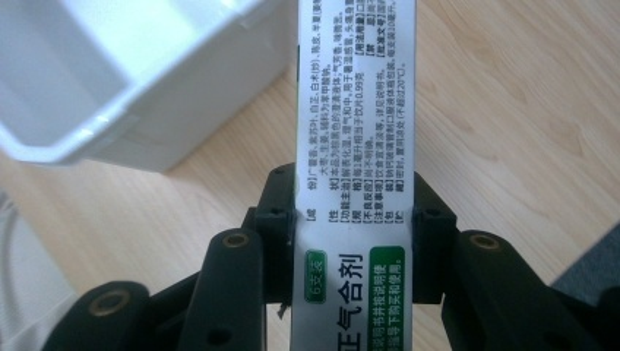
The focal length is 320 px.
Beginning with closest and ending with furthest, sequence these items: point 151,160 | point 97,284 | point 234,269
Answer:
point 234,269
point 151,160
point 97,284

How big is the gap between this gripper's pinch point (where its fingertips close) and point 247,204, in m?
0.17

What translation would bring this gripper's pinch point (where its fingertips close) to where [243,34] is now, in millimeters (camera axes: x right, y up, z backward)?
(-47, 88, -72)

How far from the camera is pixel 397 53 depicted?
0.08 m

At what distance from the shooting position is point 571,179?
28.1cm

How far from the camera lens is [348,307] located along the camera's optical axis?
78 millimetres

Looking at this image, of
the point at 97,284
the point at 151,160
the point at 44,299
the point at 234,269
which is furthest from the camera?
the point at 44,299

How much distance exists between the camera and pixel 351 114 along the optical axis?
8.2 cm

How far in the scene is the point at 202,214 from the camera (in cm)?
27.1

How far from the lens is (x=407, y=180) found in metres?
0.08

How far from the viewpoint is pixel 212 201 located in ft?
0.90

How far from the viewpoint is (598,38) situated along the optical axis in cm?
29.7

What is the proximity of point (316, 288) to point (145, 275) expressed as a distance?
23.9 centimetres

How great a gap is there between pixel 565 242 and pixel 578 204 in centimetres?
3.6

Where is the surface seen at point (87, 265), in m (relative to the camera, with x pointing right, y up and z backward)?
(-0.187, -0.076, -0.265)

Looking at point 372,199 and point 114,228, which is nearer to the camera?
point 372,199

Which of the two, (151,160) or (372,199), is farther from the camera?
(151,160)

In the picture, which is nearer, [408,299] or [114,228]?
[408,299]

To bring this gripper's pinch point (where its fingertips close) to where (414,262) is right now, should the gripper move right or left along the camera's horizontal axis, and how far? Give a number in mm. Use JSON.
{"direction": "right", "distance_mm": 18}

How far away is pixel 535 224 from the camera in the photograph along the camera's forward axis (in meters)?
0.28

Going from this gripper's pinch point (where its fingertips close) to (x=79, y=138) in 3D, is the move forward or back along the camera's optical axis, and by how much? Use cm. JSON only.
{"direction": "forward", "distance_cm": 3.5}

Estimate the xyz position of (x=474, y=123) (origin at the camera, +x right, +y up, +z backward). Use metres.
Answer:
(0.149, 0.046, -0.285)

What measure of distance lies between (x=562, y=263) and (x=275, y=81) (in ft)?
0.97

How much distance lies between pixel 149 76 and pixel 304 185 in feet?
0.38

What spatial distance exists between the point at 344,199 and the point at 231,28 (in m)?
0.12

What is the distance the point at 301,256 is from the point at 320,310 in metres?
0.01

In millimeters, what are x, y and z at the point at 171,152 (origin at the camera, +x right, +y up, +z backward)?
(-107, 17, -247)
